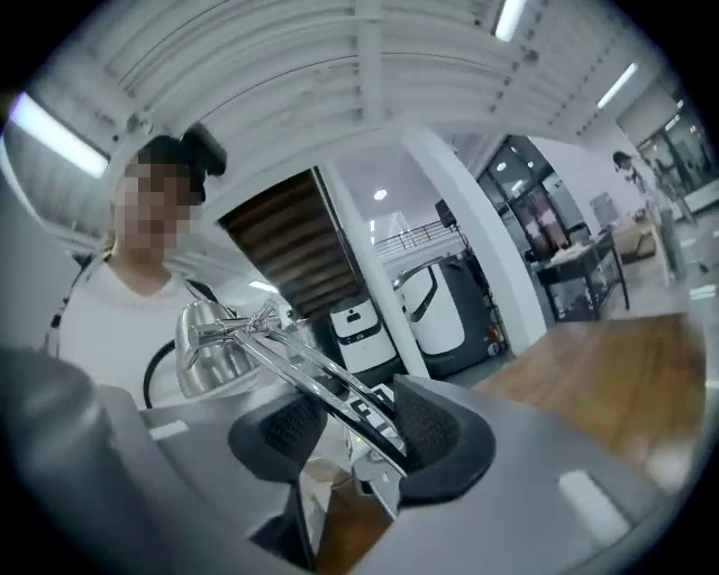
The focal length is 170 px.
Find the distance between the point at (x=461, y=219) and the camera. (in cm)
about 120.2 cm

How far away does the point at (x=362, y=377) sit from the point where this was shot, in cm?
about 167.8 cm

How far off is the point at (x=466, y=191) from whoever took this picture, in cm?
about 106.7 cm

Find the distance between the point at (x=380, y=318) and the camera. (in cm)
about 199.8 cm

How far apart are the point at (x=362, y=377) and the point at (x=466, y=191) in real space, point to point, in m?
about 1.966 m

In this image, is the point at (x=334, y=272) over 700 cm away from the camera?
no

